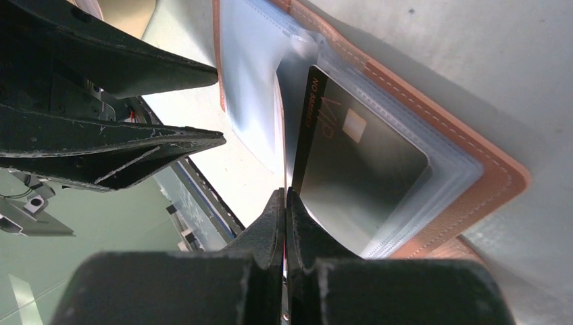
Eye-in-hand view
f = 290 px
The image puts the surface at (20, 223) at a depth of seventy-seven centimetres.
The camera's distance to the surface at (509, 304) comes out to ten centimetres.
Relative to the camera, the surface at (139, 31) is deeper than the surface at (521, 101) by nineteen centimetres.
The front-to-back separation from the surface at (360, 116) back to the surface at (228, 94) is eight centimetres.
